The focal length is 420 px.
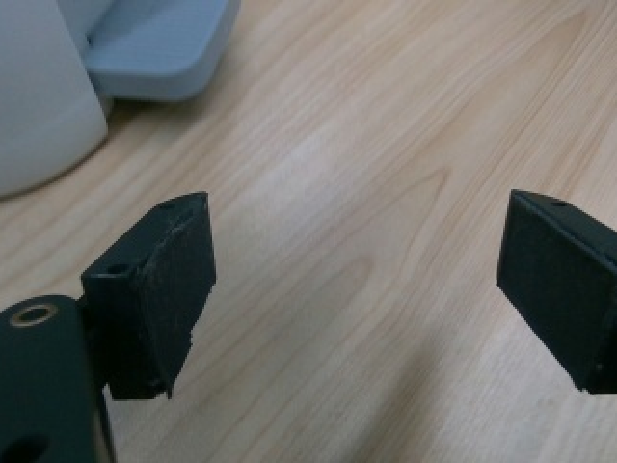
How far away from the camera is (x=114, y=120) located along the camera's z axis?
0.541ft

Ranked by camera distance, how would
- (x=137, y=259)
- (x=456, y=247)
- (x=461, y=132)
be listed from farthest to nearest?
1. (x=461, y=132)
2. (x=456, y=247)
3. (x=137, y=259)

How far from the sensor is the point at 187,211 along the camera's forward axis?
0.310 ft

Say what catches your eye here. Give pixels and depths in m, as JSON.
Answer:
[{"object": "pedal", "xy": [160, 49], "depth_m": 0.139}]

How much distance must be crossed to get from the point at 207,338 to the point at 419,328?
63mm

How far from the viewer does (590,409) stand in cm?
11.2

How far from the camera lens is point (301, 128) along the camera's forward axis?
166 millimetres

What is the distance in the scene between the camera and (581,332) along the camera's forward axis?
74 millimetres

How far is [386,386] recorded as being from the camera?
0.117 m

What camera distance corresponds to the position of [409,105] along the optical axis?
6.89 inches

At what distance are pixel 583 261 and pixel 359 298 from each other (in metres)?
0.068

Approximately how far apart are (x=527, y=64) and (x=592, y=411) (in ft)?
0.505

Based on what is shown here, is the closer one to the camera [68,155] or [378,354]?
[378,354]

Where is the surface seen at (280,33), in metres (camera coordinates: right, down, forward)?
(-0.013, -0.093, 0.196)

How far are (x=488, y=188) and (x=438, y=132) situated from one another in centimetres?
3.2

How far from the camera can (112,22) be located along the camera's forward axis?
0.477 ft

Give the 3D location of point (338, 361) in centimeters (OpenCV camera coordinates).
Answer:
(0.9, 3.8, 12.0)

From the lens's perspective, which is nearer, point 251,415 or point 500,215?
point 251,415
